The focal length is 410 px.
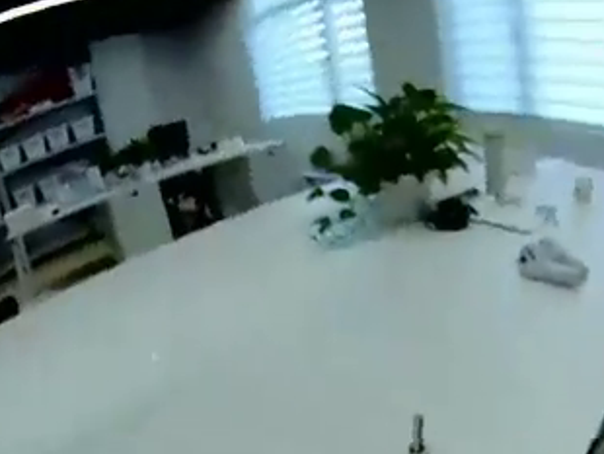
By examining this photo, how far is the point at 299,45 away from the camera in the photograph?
3.536 metres

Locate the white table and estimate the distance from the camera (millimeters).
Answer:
[256, 373], 564 millimeters

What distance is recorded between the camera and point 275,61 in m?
3.870

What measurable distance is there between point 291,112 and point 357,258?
3.223 m

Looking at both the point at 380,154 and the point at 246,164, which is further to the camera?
the point at 246,164

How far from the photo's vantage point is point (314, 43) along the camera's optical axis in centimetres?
338.6

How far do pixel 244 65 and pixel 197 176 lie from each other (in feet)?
4.733

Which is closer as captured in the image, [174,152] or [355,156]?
[355,156]

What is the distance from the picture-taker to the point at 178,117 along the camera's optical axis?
508.9cm

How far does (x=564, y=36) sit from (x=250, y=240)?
6.344ft

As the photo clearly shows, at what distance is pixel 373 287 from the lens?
2.486 feet

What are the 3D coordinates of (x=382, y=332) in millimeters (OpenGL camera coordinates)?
(125, -160, -614)

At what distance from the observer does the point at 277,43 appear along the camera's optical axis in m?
3.769

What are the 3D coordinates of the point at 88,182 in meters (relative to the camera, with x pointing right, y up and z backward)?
(-1.692, 0.435, -2.995)

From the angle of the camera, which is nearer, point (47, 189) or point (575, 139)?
point (575, 139)

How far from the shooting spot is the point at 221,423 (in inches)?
18.58

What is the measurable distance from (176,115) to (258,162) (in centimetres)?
217.1

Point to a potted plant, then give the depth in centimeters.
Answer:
[396,143], 94.7 centimeters

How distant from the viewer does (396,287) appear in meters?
0.743
